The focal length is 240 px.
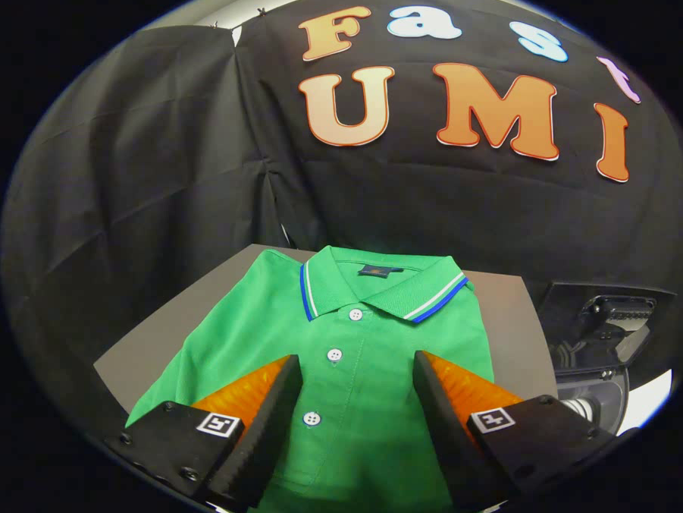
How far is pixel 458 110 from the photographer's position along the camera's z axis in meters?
0.525

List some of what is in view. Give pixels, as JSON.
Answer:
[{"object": "grey table", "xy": [154, 344]}, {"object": "washing machine", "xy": [601, 338]}, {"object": "green polo shirt", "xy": [352, 344]}]

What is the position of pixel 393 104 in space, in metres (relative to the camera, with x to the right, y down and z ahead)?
(0.148, -0.537, 0.596)

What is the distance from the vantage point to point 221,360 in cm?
16.2

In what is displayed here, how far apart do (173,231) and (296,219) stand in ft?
1.620

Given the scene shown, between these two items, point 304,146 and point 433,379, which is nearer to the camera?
point 433,379

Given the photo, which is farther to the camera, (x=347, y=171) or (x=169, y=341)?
(x=347, y=171)

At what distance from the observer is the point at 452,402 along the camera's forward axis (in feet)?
0.257

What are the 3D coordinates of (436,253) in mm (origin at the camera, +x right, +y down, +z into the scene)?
(330, -11, 810)

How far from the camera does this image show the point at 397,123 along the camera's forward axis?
24.72 inches

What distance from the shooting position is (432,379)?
10.3 cm

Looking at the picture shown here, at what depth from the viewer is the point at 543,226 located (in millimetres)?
578

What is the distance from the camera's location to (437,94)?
0.522 m

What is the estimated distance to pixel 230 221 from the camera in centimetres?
78.8

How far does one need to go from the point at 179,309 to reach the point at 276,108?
0.866 meters

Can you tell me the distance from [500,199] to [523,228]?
5.37 inches

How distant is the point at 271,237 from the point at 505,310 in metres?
0.867
